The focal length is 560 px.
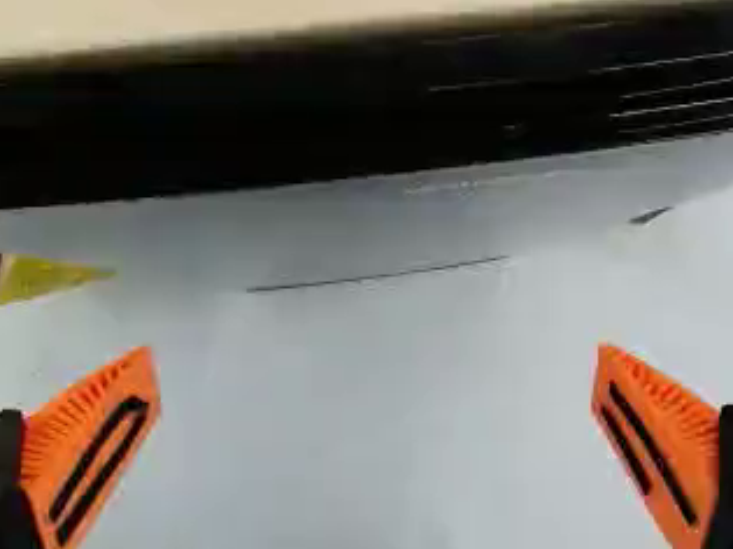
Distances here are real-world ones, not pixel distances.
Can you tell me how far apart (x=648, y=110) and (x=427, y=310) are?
777 millimetres

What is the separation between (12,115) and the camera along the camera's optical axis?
17.9 cm

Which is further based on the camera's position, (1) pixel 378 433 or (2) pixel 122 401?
(1) pixel 378 433

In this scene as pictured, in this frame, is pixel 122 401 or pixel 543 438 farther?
pixel 543 438

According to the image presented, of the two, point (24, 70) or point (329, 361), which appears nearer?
point (24, 70)

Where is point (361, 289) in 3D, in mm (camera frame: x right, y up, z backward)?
(-7, -25, -960)

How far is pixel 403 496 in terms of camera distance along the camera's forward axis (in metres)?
0.948

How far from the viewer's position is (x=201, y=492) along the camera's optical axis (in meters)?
0.926

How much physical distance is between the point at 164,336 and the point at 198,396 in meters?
0.116

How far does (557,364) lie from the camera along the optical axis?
982mm

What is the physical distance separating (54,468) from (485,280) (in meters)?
0.894

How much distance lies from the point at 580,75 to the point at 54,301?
0.951 metres

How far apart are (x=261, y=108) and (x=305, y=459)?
83.7 centimetres

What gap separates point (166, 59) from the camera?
0.180 meters

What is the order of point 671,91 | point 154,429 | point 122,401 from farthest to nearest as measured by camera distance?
point 154,429 > point 671,91 > point 122,401

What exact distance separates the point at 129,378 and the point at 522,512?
93.5 centimetres

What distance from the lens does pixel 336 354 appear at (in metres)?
0.949

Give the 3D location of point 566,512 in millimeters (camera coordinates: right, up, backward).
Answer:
(339, -402, -963)

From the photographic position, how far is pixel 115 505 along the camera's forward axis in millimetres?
919

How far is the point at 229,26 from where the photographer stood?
17.6cm

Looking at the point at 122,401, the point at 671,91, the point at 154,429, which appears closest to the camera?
the point at 122,401

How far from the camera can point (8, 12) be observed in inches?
6.81

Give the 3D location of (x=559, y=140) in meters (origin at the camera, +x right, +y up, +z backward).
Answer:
(0.069, 0.048, -0.197)
